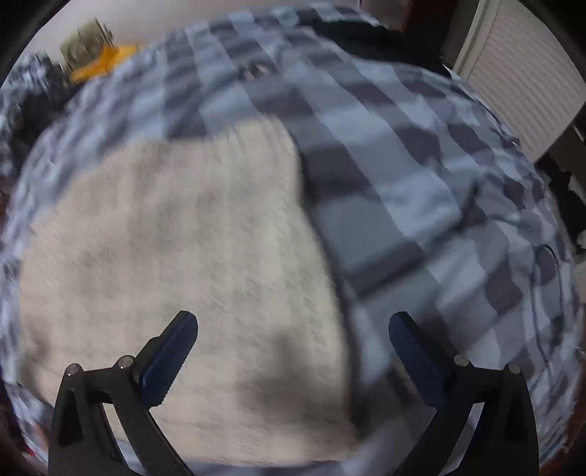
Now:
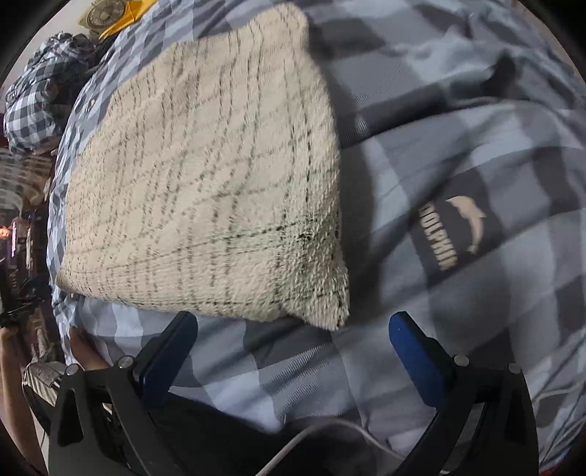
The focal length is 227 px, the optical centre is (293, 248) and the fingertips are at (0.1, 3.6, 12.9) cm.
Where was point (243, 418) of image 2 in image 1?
out of view
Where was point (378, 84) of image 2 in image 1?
[362, 242]
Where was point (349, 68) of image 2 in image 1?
[335, 218]
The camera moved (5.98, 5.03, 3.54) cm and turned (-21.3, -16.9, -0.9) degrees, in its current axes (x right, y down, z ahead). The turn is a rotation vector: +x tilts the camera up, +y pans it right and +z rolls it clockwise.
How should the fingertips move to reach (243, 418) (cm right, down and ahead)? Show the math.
In image 1: out of view, so can't triangulate
Depth by eye ~ 14.9 cm
Right of the camera ~ -4.3 cm
Down from the camera ~ 14.4 cm
From the fingertips = (right, down, depth) - fingertips = (-4.3, 14.4, 14.9) - (0.1, 3.6, 12.9) = (-4.4, 10.8, 2.0) cm
Would the fingertips close on that exact spot? no
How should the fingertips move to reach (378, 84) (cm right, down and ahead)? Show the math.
In image 1: (362, 242)
Lens distortion: too large to triangulate
Depth by eye ~ 13.7 cm
Right of the camera ~ 6.9 cm
Down from the camera ~ -13.2 cm
From the fingertips = (right, down, depth) - fingertips = (6.9, -13.2, 13.7) - (0.1, 3.6, 12.9) = (6.8, -16.8, 0.8) cm
Would the fingertips close on that exact spot? no
